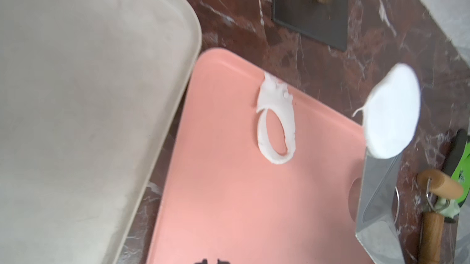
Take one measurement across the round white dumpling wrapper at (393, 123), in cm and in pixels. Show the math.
True size ~ 5.2 cm
Edge pixels: (385, 76), (399, 153)
Apparent size = sqrt((399 - 385)**2 + (153 - 76)**2) = 78 px
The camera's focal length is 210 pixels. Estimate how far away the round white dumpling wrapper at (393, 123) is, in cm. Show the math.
Depth = focal length * true size / apparent size = 210 * 5.2 / 78 = 14.0 cm
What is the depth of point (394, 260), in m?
0.17
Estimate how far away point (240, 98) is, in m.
0.23
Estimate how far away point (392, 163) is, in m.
0.15
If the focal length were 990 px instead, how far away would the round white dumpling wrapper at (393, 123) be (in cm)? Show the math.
Depth = focal length * true size / apparent size = 990 * 5.2 / 78 = 66.0 cm
